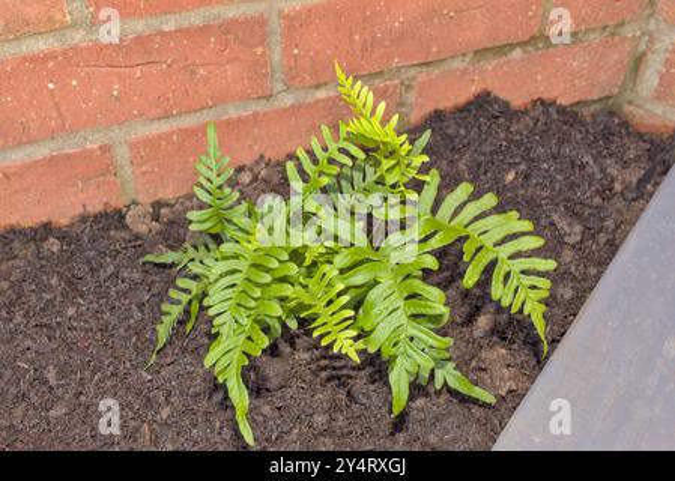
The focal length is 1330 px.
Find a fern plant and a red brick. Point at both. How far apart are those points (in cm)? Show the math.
Fern plant: at (346, 257), depth ≈ 89.4 cm
Red brick: at (236, 143), depth ≈ 103.6 cm
Offset across the image ≈ 12.2 cm
Depth offset = 103.6 - 89.4 = 14.2 cm
Total distance = √(offset across the image² + depth offset²) = √(12.2² + 14.2²) = 18.7 cm
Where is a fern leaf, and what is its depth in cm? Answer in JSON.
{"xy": [402, 319], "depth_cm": 87.6}
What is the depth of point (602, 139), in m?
1.12
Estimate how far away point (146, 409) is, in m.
0.94
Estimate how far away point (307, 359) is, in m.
0.96
